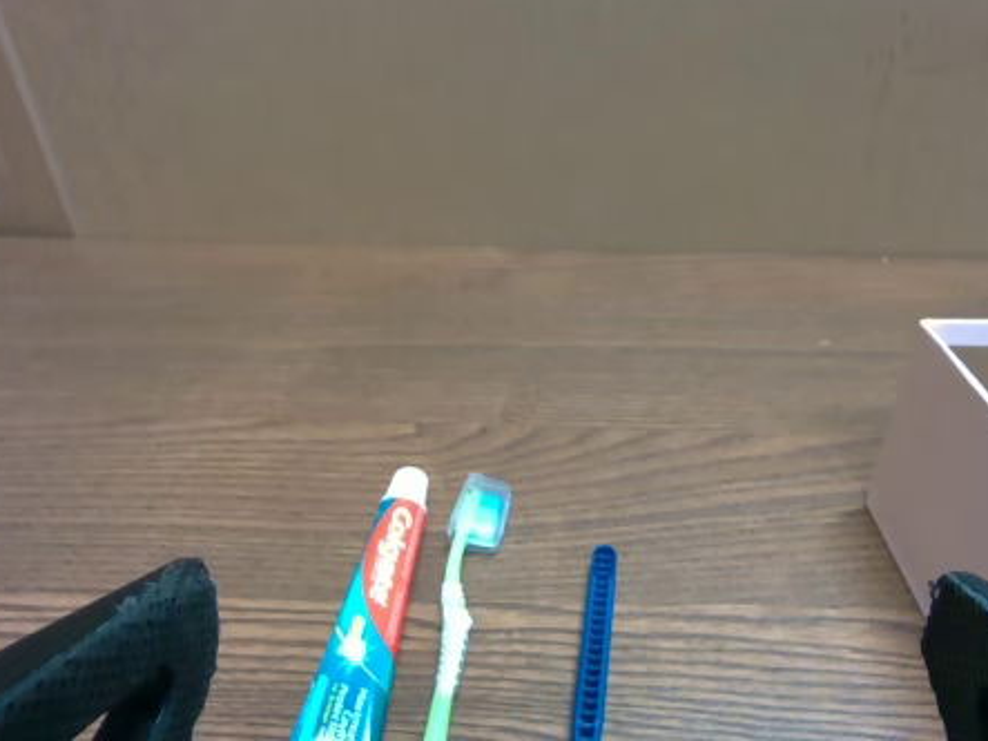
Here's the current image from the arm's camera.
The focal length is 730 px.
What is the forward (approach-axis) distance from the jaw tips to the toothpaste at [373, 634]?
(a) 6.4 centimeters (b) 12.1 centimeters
b
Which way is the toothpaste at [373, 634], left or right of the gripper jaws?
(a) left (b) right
a
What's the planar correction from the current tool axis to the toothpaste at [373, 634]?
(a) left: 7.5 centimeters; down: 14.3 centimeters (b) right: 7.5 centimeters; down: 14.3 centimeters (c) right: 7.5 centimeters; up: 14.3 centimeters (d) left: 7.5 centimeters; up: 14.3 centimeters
a
